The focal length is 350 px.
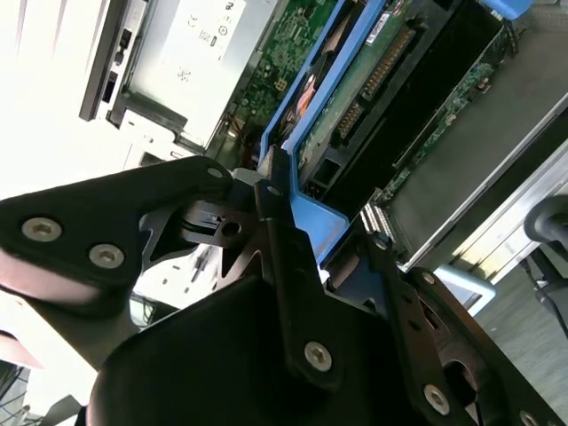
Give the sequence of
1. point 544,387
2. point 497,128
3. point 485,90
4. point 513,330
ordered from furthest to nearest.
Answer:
point 544,387
point 513,330
point 485,90
point 497,128

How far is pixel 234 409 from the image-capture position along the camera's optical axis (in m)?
0.058

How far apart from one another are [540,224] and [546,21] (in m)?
0.304

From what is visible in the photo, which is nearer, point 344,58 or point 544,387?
point 344,58

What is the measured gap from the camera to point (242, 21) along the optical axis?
26.0cm

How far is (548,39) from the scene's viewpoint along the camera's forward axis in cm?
35.1

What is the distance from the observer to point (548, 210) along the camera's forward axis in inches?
20.32

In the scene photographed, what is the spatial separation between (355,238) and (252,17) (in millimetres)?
205

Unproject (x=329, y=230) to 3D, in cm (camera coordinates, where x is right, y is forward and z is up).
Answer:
(1.8, 13.4, -0.8)

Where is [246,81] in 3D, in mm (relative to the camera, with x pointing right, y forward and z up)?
(-44, 419, 154)

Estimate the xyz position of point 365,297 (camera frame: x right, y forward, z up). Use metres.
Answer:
(0.025, 0.108, -0.027)

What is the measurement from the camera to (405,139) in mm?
130

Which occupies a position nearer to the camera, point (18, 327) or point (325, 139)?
point (18, 327)

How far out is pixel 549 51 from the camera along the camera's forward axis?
34.2cm

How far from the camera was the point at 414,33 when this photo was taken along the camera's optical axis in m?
0.115

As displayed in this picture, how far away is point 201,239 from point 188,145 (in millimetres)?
218

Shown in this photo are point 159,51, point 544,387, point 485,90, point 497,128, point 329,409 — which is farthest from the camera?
point 544,387

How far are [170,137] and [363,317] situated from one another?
0.249 metres

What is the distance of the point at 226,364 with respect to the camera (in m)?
0.065

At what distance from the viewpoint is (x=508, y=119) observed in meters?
0.343

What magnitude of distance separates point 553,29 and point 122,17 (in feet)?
1.314

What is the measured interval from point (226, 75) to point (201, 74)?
0.065 ft

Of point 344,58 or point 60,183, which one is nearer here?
point 344,58
